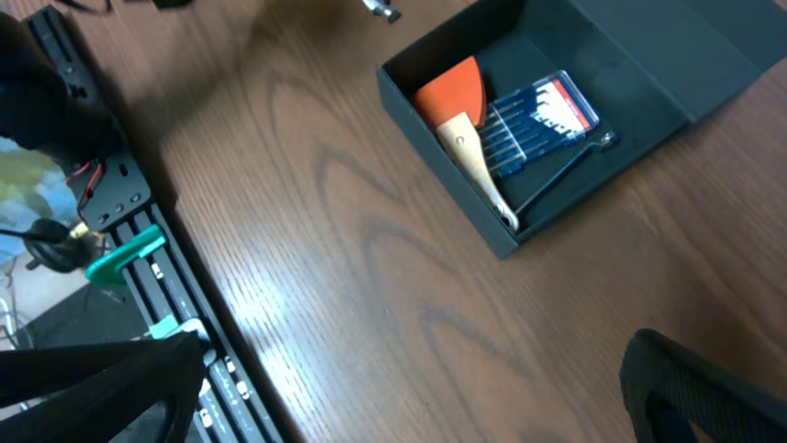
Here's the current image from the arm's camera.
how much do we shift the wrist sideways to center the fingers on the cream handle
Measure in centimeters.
Right 6.2 centimeters.

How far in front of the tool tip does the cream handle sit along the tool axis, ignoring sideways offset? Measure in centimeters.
30.5 centimeters.

